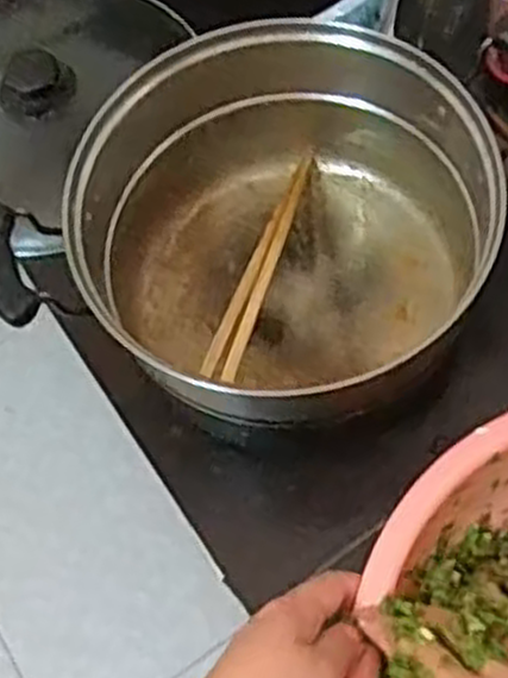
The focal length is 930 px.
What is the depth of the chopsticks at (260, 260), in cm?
59.6
